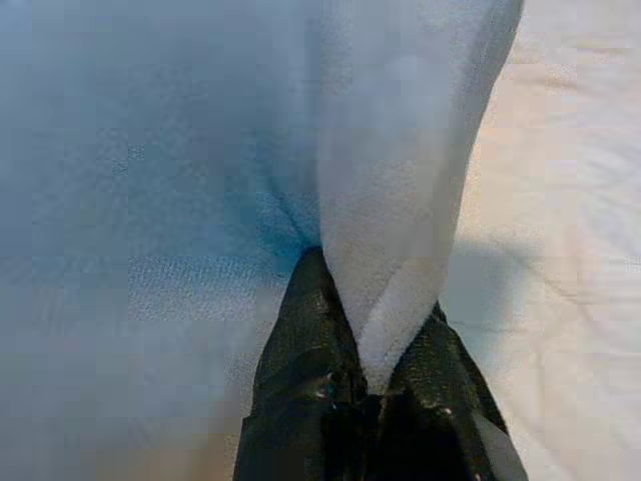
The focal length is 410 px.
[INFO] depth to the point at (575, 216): 0.338 m
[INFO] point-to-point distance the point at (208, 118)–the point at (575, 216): 0.347 m
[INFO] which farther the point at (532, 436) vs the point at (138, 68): the point at (532, 436)
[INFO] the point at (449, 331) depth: 0.064 m
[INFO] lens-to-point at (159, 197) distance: 0.092 m
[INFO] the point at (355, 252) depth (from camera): 0.070 m
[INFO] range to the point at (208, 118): 0.087 m
